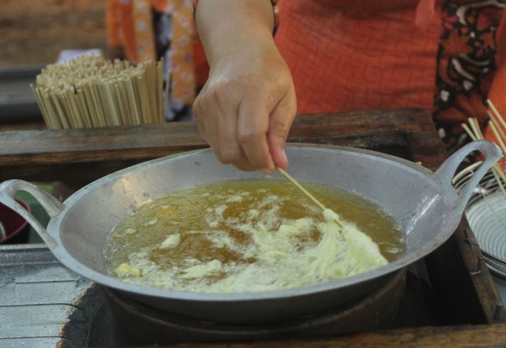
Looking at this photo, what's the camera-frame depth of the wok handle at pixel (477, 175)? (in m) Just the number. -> 0.802
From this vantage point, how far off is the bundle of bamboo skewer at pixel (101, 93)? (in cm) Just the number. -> 121.6
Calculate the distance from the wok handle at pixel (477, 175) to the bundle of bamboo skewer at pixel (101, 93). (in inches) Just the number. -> 23.6
